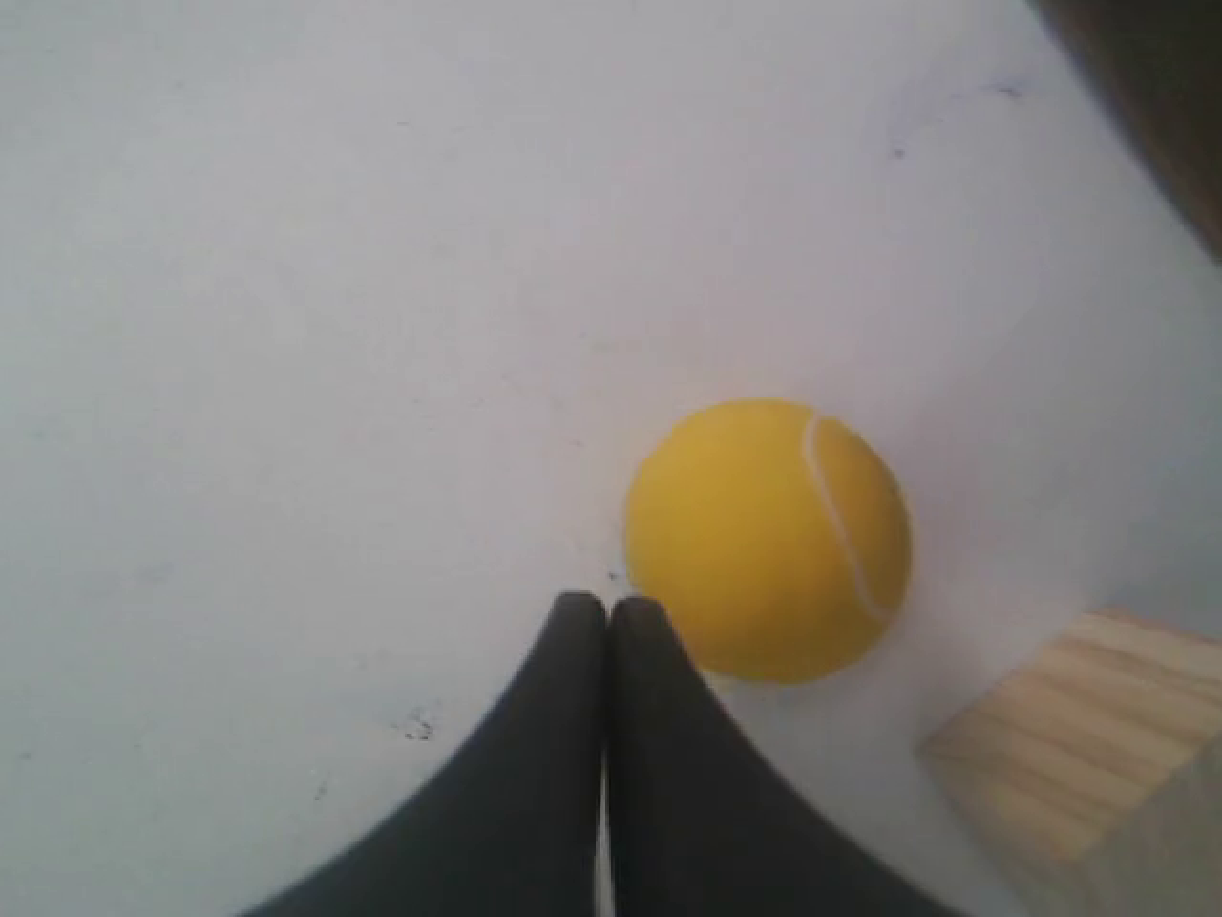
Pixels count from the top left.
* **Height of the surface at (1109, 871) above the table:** 6.0 cm
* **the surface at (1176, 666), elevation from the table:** 4.0 cm
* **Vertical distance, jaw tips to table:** 9.9 cm
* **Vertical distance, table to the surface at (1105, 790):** 5.3 cm
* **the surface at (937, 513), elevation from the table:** 0.0 cm
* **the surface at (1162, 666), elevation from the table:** 3.7 cm
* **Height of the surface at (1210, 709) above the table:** 5.5 cm
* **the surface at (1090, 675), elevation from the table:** 2.3 cm
